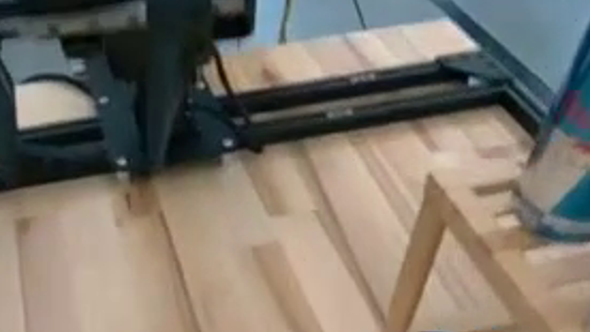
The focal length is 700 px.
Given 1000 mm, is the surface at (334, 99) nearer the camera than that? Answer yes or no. Yes
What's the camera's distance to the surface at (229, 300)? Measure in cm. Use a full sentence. The surface at (229, 300) appears at a camera distance of 56.8 cm.
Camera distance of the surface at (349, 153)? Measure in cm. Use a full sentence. The camera is separated from the surface at (349, 153) by 73.3 cm.
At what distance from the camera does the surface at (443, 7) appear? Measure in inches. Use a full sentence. The estimated depth of the surface at (443, 7) from the camera is 110.2 in.
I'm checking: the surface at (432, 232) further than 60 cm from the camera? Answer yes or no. No
